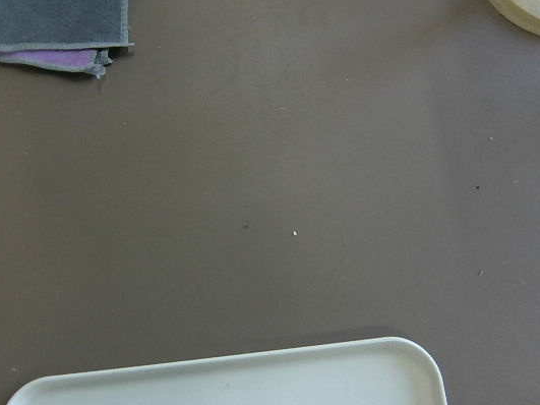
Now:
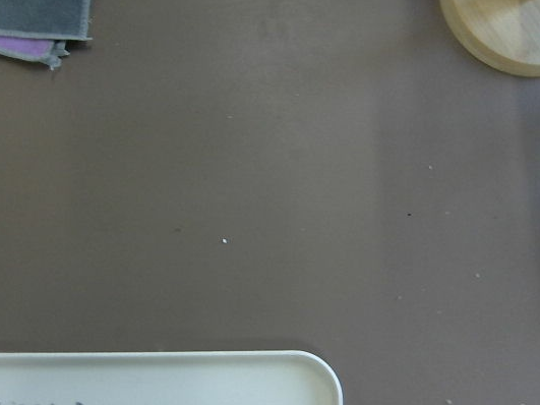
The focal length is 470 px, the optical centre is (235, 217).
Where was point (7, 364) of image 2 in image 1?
[89, 385]
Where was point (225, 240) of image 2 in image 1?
[295, 232]
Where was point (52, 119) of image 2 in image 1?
[104, 129]
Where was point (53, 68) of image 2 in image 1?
[99, 77]
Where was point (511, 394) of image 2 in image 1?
out of view
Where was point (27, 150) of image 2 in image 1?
[82, 162]
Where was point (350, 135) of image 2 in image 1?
[406, 114]
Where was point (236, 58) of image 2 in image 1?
[282, 49]
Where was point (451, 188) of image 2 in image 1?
[514, 156]
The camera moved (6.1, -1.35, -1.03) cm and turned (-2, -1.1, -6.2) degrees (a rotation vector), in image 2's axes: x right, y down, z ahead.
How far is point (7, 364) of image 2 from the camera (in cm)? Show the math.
In image 1: (89, 385)
Lens distortion: small
Without the rotation = (89, 385) rotated by (2, 1.1, 6.2) degrees = (84, 350)
Parallax in x = 84 − 7 = 77 px
Pixels from centre = 84 − 235 = -151 px
Depth = (focal length × move right − pixels from centre × move ahead) / parallax = (470 × 6.1 − (-151) × (-1.03)) / 77 = (2867 − 155.53) / 77 = 2711.47 / 77 = 35.2 cm
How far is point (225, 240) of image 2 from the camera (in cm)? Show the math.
In image 1: (295, 232)
Lens distortion: small
Without the rotation = (295, 232) rotated by (2, 1.1, 6.2) degrees = (303, 223)
Parallax in x = 303 − 225 = 78 px
Pixels from centre = 303 − 235 = 68 px
Depth = (focal length × move right − pixels from centre × move ahead) / parallax = (470 × 6.1 − 68 × (-1.03)) / 78 = (2867 − (-70.04)) / 78 = 2937.04 / 78 = 37.7 cm
